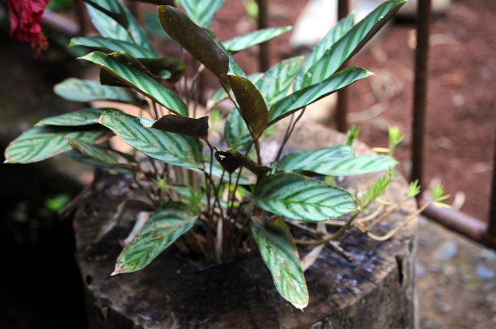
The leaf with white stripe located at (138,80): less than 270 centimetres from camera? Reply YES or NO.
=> YES
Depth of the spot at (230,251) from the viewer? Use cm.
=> Maybe 123 centimetres.
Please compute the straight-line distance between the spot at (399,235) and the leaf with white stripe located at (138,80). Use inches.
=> Roughly 16 inches in a straight line.
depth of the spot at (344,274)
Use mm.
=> I'd say 1204 millimetres.
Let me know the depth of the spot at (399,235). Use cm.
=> 126 centimetres from the camera.
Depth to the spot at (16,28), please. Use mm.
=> That's 1176 millimetres.
